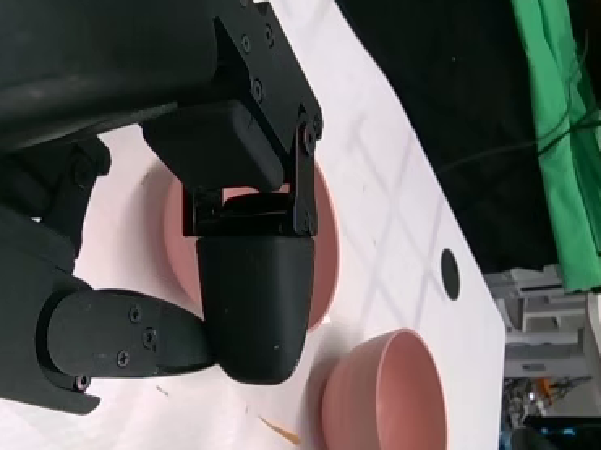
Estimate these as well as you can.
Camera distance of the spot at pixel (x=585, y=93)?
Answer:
Approx. 111.1 cm.
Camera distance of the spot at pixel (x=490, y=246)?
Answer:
Approx. 114.7 cm.
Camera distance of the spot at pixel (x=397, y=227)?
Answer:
Approx. 61.4 cm.
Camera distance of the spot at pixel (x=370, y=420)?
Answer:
Approx. 39.6 cm.
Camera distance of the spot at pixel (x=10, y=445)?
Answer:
Approx. 23.9 cm.
